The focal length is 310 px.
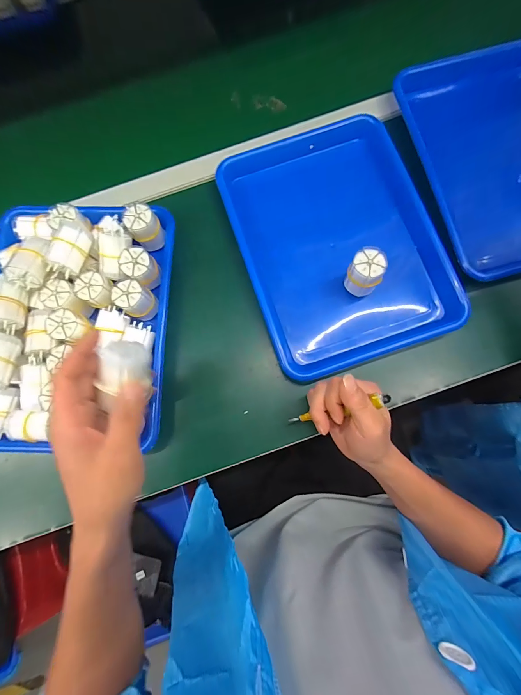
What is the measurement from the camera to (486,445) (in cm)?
63.8

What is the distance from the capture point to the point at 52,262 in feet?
1.186

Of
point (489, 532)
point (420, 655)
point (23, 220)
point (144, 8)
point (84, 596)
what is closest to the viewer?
point (420, 655)

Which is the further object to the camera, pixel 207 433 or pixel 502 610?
pixel 207 433

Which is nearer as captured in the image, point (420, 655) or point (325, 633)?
point (420, 655)

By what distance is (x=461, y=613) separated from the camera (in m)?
0.231

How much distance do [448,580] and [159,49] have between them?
909 millimetres

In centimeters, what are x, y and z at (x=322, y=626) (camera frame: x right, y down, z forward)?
(5.1, 22.9, 25.4)

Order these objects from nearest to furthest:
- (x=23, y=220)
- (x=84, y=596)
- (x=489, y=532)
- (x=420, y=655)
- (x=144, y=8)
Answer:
(x=420, y=655) < (x=84, y=596) < (x=489, y=532) < (x=23, y=220) < (x=144, y=8)

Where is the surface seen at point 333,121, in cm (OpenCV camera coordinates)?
(10.7, -33.2, 45.5)

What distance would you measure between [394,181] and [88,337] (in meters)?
0.433

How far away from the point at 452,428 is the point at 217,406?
23.05 inches

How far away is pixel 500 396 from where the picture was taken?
61.1 cm

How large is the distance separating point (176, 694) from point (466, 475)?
705mm

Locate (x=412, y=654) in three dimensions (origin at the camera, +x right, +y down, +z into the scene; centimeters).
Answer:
(10.4, 20.9, 21.2)

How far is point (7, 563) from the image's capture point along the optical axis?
59.4cm

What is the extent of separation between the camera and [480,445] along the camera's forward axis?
2.137 ft

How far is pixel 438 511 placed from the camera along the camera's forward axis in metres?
0.346

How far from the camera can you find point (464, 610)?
0.231 m

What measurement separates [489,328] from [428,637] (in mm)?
366

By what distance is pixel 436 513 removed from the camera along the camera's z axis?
0.347 m

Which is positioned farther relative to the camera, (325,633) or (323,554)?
(323,554)

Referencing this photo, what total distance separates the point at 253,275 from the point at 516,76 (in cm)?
53.2
